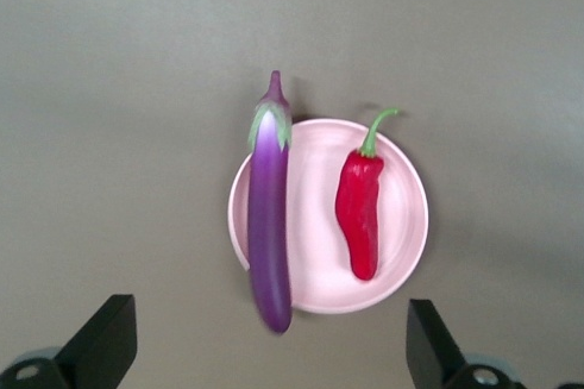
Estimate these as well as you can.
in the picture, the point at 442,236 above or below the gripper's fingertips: above
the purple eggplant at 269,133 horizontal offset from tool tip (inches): 0.7 to the left
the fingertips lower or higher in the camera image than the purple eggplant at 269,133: lower
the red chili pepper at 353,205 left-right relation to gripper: right
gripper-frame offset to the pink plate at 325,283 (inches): 1.4 to the right; 4.1 down; 12.3 forward
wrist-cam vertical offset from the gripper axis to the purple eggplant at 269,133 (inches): 2.2 up
